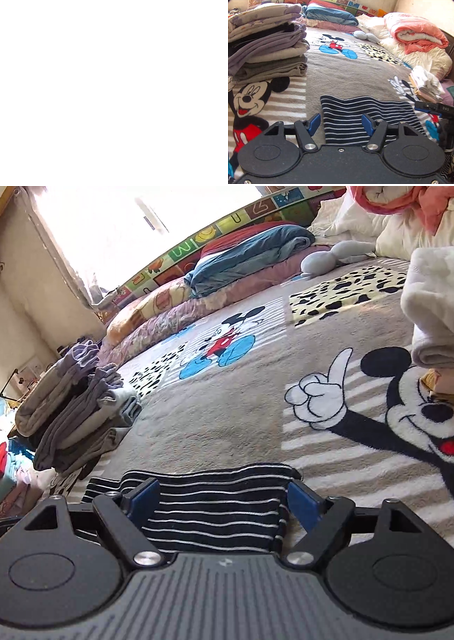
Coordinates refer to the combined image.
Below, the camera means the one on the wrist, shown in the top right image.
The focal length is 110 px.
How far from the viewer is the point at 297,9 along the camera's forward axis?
0.205m

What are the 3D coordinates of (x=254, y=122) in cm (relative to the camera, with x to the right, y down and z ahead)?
(-15.7, 5.6, 13.9)

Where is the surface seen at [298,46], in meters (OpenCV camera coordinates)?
(-0.120, -0.126, 0.259)

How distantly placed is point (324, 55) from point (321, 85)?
0.594ft

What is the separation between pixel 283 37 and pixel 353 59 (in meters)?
0.316

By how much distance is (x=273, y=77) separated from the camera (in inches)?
8.87

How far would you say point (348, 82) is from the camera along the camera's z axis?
1.040ft

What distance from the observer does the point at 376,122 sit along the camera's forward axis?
0.319ft

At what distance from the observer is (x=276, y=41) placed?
0.678ft

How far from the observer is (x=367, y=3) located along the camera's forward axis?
113.4cm

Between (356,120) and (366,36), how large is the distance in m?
0.880

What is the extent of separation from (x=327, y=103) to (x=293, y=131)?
0.123 meters

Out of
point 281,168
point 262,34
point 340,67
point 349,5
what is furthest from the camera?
point 349,5

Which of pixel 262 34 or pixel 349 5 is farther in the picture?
pixel 349 5

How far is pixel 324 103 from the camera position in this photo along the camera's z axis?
20.4 centimetres

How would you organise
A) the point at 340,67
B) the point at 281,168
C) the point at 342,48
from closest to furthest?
the point at 281,168
the point at 340,67
the point at 342,48

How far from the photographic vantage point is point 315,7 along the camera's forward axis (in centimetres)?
74.1

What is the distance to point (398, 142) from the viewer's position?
0.191 ft

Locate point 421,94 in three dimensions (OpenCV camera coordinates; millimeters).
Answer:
(365, 11, 378)

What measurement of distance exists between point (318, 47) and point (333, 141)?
40.7 cm

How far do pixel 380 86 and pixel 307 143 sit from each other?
34.5 centimetres

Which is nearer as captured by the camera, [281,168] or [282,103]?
[281,168]

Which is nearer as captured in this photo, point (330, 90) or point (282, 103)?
point (282, 103)
